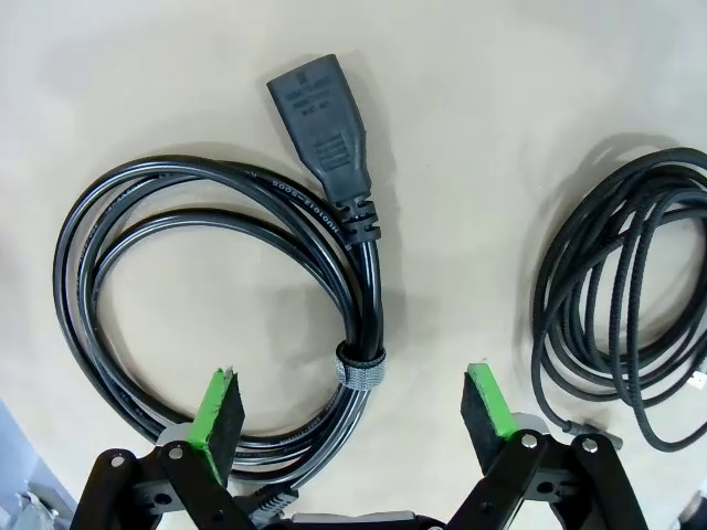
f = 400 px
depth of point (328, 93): 0.113 m
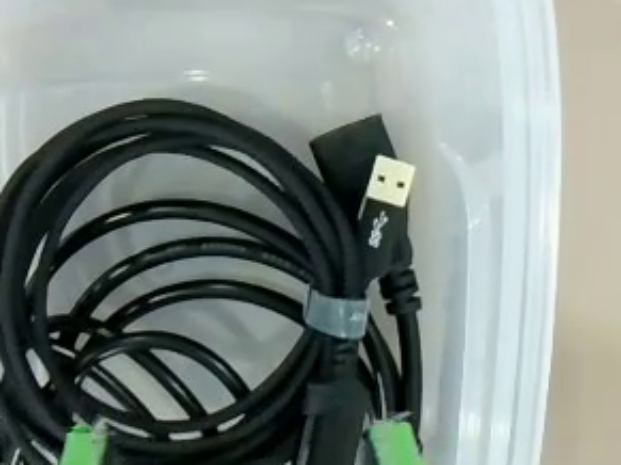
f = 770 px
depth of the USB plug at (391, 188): 0.223 m
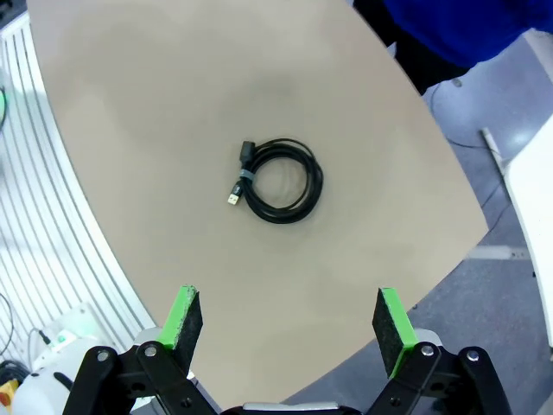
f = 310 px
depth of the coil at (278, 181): 0.471 m
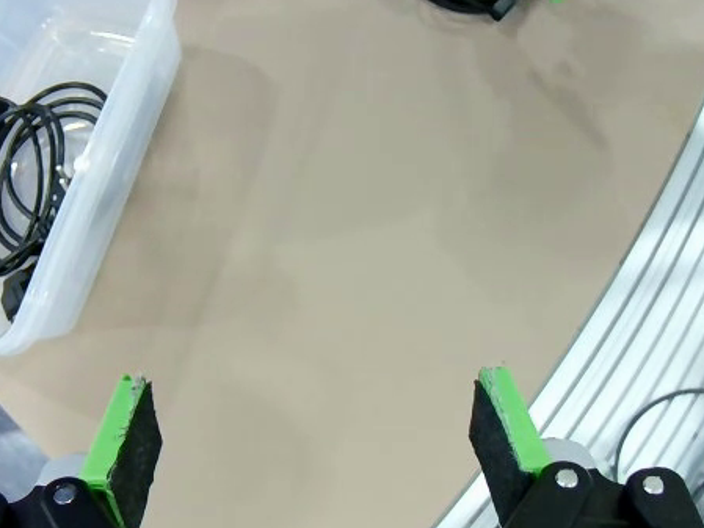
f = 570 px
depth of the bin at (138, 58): 0.380 m
